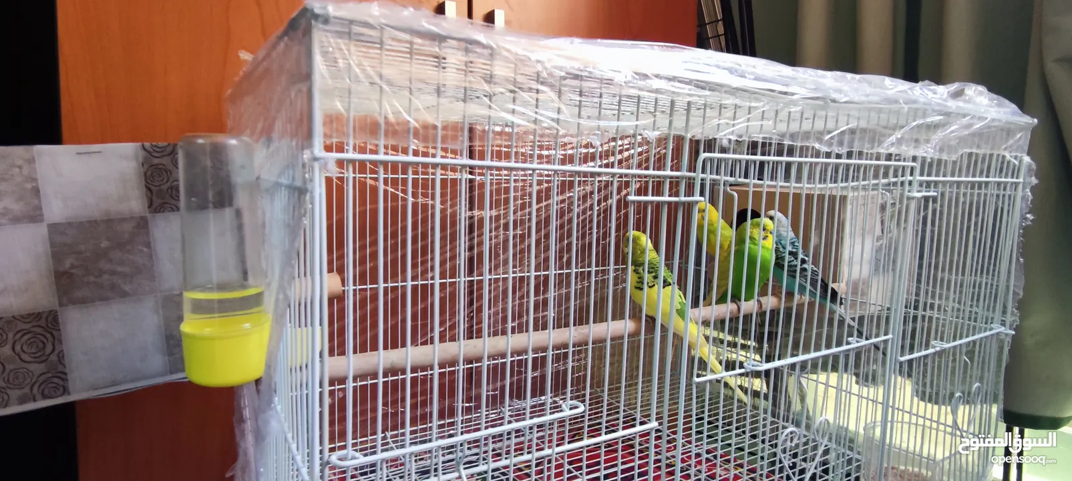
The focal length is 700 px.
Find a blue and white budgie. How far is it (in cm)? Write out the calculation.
Location: (804, 272)
Endpoints: (765, 216), (882, 355)
Apparent size = √((882 − 765)² + (355 − 216)²) = 182 px
Actual size ≈ 15.3 cm
Depth = focal length × actual size / apparent size = 700 × 15.3 / 182 = 58.8 cm
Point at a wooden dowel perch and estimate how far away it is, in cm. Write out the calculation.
Location: (521, 341)
Endpoints: (328, 371), (838, 285)
Apparent size = √((838 − 328)² + (371 − 285)²) = 517 px
Actual size ≈ 34.4 cm
Depth = focal length × actual size / apparent size = 700 × 34.4 / 517 = 46.6 cm
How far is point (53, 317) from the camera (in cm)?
48.9
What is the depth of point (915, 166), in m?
0.571
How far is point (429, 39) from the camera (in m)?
0.370
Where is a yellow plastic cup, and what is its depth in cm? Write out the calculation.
Location: (225, 346)
Endpoints: (182, 355), (267, 339)
Apparent size = √((267 − 182)² + (355 − 339)²) = 86 px
Actual size ≈ 5.2 cm
Depth = focal length × actual size / apparent size = 700 × 5.2 / 86 = 42.3 cm
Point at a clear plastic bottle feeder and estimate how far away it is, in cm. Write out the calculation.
Location: (222, 262)
Endpoints: (216, 136), (226, 385)
Apparent size = √((226 − 216)² + (385 − 136)²) = 249 px
Actual size ≈ 17.3 cm
Depth = focal length × actual size / apparent size = 700 × 17.3 / 249 = 48.6 cm
